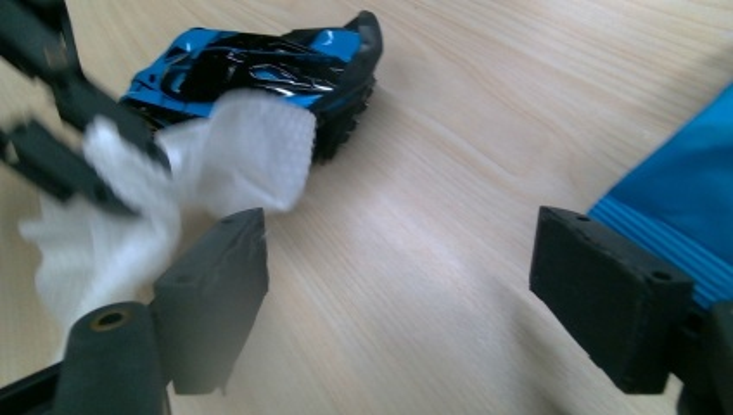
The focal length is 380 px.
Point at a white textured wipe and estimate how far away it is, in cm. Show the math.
Position in the image: (237, 153)
Opposite edges: (42, 250), (295, 106)
Size in pixels = sqrt((295 - 42)^2 + (250 - 106)^2) = 291 px
Physical size ≈ 10.1 cm
Distance from the camera = focal length * physical size / size in pixels = 380 * 10.1 / 291 = 13.2 cm
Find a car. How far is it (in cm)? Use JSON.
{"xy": [312, 64], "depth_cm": 16.5}
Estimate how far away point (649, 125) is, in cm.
14.8
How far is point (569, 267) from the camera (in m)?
0.082
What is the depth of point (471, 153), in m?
0.158
